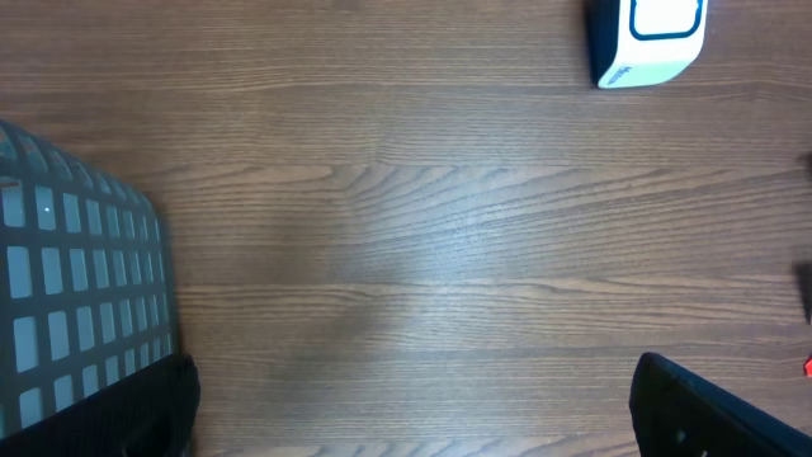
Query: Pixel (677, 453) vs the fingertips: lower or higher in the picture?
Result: Lower.
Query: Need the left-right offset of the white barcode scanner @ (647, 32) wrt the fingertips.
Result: 23.0 centimeters to the right.
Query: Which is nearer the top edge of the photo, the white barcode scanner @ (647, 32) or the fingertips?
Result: The white barcode scanner @ (647, 32).
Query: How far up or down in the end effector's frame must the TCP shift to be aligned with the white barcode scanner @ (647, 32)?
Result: 7.0 centimeters up.
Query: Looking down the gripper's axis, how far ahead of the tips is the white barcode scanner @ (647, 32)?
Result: 36.9 centimeters.
